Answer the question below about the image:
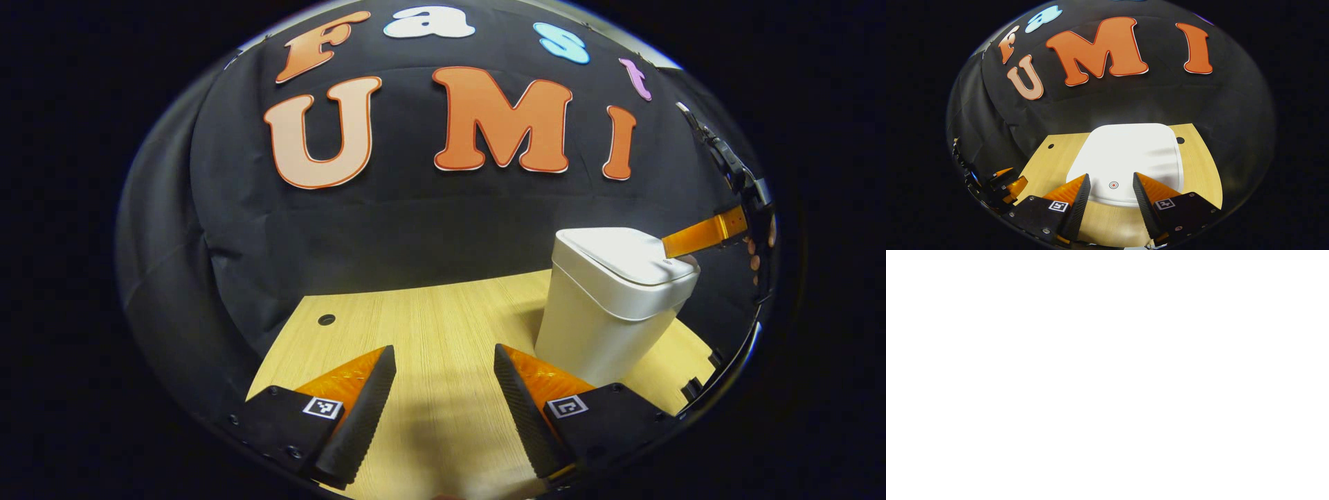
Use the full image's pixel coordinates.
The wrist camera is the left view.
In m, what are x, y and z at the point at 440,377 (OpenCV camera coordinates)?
(-0.004, 0.263, 0.365)

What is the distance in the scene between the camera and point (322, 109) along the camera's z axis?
12.28 inches

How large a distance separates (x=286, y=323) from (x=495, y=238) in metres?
0.644

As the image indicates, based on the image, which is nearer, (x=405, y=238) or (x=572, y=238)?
(x=572, y=238)

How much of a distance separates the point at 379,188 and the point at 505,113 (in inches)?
13.36

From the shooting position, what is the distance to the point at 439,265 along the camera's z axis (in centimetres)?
59.4

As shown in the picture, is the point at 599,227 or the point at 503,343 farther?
the point at 599,227

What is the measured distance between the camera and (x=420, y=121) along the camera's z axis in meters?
0.373

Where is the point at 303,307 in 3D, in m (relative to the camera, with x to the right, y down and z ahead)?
(-0.413, 0.175, 0.552)

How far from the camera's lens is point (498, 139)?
1.376 ft

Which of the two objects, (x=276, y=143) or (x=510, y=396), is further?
(x=276, y=143)

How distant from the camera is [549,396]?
0.244 ft

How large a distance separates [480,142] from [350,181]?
0.297 meters

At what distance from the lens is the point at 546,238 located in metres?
0.599

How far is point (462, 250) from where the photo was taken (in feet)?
1.881

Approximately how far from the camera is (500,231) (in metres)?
0.561

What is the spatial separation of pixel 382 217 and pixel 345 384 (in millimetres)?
443
